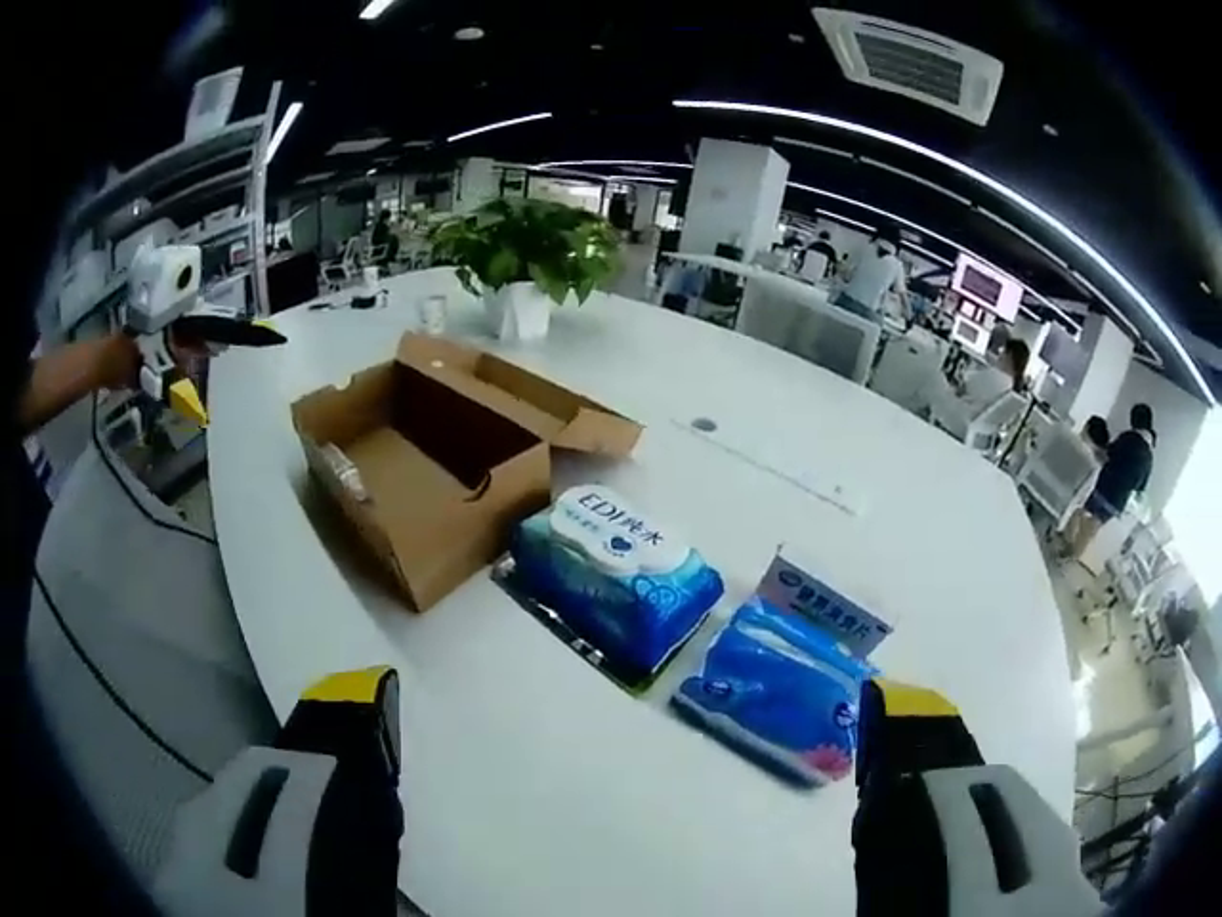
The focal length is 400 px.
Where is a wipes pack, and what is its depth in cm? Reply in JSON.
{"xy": [625, 583], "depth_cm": 25.4}
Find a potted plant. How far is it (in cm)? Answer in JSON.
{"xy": [520, 253], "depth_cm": 60.5}
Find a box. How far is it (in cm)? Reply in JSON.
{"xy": [447, 428], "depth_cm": 40.2}
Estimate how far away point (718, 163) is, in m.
4.032
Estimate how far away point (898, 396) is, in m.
2.436
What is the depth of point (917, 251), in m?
4.019
